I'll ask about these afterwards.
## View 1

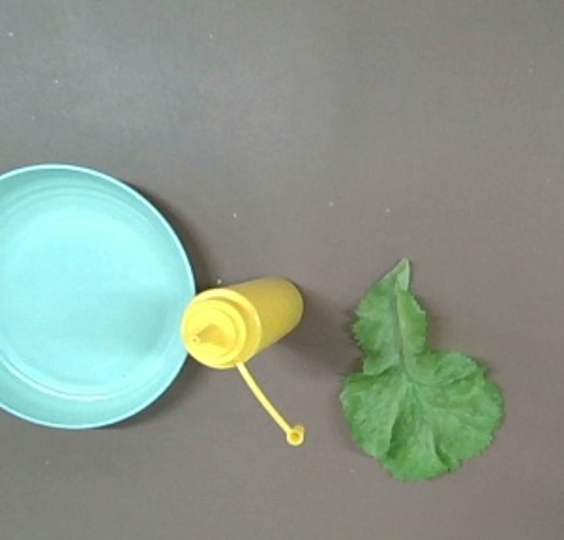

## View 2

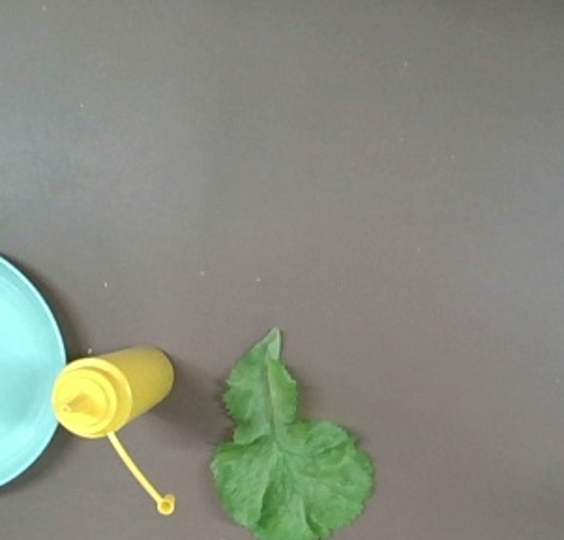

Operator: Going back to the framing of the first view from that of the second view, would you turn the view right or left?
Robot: Left.
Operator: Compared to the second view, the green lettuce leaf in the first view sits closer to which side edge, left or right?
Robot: Right.
